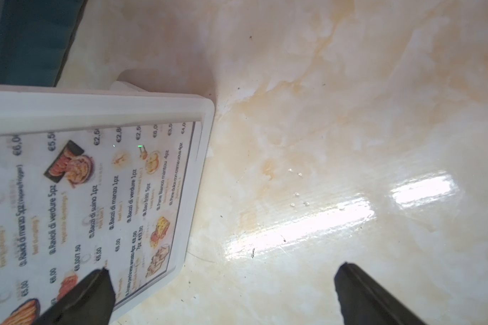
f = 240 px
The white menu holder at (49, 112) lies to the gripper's left.
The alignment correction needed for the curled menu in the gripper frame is 10 centimetres left and 1 centimetre up.
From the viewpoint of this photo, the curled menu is 11 centimetres away.
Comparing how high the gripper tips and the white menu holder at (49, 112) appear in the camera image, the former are lower.
